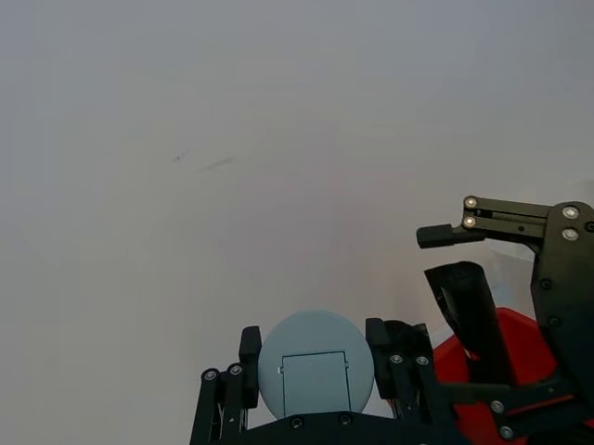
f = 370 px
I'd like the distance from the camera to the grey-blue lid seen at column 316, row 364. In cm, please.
16.3 cm

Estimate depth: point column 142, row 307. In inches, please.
14.9 in

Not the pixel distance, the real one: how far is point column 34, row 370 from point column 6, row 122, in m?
0.235 m

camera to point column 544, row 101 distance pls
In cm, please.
53.3 cm

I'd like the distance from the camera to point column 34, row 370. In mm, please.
354 mm

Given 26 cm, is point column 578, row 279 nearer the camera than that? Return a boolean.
True

